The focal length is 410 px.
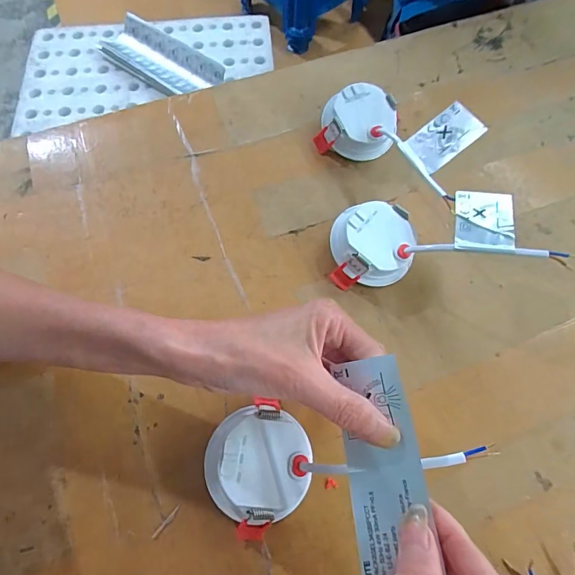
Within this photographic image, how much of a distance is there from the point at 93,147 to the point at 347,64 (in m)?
0.275

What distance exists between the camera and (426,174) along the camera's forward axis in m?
0.335

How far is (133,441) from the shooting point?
29.2 centimetres

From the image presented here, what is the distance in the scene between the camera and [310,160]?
0.400m

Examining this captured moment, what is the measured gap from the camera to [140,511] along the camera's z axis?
0.274 m

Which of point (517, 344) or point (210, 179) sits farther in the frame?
point (210, 179)

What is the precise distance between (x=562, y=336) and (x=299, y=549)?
25.4 cm

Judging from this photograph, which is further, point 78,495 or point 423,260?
point 423,260

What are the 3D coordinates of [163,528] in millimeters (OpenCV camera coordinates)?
(-81, 158, 271)

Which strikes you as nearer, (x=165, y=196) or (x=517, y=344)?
(x=517, y=344)

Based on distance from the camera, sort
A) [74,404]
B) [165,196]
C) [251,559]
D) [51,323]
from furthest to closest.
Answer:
[165,196] > [74,404] > [251,559] > [51,323]

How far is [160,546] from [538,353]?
30.6cm

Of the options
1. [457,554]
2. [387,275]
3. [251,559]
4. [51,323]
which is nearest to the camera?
[457,554]

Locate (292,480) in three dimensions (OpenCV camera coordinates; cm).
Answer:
(0.3, 12.2, 26.0)

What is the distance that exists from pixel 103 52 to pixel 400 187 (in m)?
0.904

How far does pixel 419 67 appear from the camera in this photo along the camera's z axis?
444mm

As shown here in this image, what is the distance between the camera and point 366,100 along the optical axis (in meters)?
0.383

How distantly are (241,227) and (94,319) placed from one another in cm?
16.3

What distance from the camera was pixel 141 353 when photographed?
0.232 m

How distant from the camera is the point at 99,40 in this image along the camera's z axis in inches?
38.53

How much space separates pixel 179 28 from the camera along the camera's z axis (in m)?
1.015

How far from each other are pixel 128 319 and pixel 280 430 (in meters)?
0.120

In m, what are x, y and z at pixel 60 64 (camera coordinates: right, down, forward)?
(-0.535, -0.524, 0.972)
